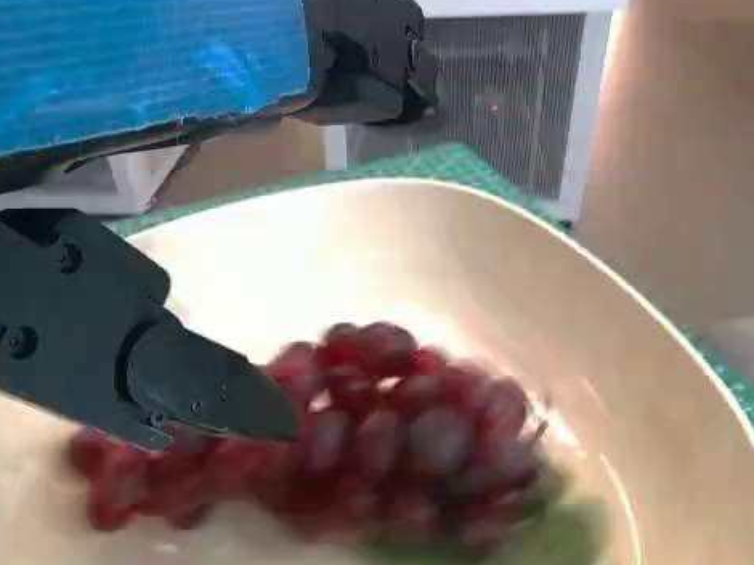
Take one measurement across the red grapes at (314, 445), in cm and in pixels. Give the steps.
True size ~ 6.5 cm
Edges: (309, 537), (322, 337)
Apparent size = sqrt((322 - 309)**2 + (537 - 337)**2) = 200 px
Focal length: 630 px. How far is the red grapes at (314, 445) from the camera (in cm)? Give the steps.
Distance = focal length * true size / apparent size = 630 * 6.5 / 200 = 20.5 cm
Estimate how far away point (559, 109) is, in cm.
155.3
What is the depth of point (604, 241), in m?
1.633
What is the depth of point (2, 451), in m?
0.200
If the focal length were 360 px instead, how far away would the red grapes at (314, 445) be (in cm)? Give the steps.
Distance = focal length * true size / apparent size = 360 * 6.5 / 200 = 11.7 cm
